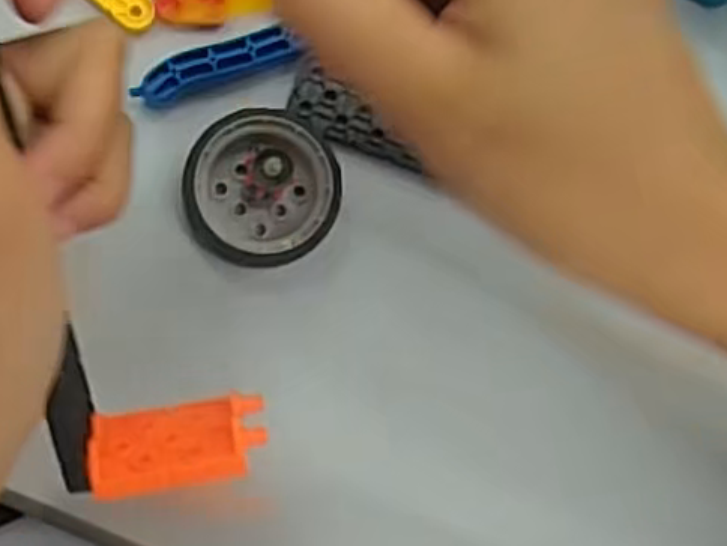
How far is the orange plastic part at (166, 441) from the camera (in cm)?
25.0
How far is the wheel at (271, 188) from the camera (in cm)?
31.6
